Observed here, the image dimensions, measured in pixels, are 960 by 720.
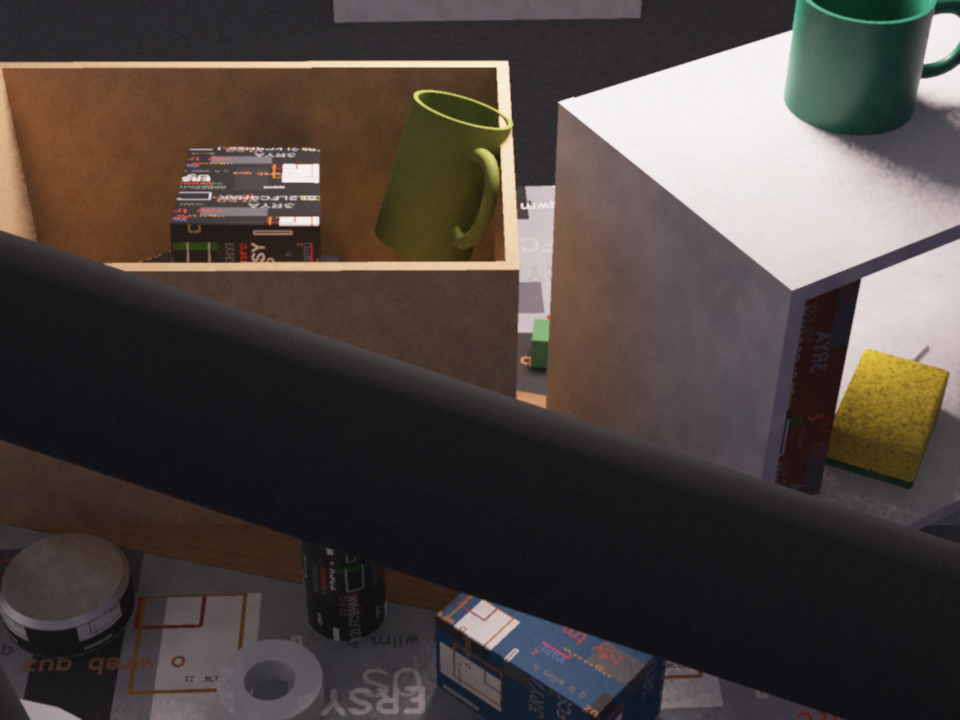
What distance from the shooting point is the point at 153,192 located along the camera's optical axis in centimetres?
124.3

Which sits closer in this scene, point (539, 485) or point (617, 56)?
point (539, 485)

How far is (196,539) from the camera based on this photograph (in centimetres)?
110.8

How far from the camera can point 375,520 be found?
538mm

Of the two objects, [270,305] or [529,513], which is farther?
[270,305]

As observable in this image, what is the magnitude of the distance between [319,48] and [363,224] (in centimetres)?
206.2

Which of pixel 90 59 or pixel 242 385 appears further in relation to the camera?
pixel 90 59

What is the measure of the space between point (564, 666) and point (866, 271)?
28.8 centimetres

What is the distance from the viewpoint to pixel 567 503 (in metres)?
0.532

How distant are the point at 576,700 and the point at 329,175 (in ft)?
1.622

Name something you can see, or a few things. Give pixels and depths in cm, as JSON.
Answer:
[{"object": "box", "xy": [540, 667], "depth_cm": 93.7}]

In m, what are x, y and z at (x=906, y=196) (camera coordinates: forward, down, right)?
(0.956, -0.098, 0.255)

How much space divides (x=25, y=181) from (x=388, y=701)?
514 mm

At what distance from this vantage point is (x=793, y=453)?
109.5 cm

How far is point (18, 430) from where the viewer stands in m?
0.550

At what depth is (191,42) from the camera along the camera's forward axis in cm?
326.1

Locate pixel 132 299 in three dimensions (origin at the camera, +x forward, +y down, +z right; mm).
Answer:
(549, -21, -120)

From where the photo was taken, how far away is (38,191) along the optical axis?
4.071 feet
